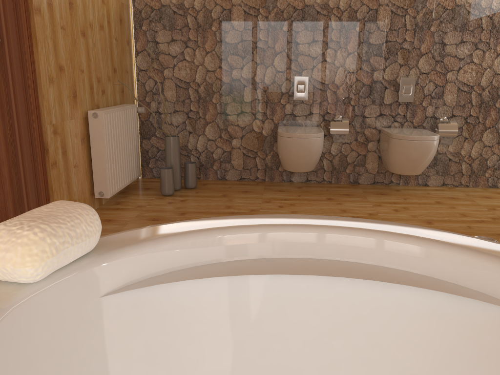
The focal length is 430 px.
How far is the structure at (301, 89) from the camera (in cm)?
368.8
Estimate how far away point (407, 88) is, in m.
3.62
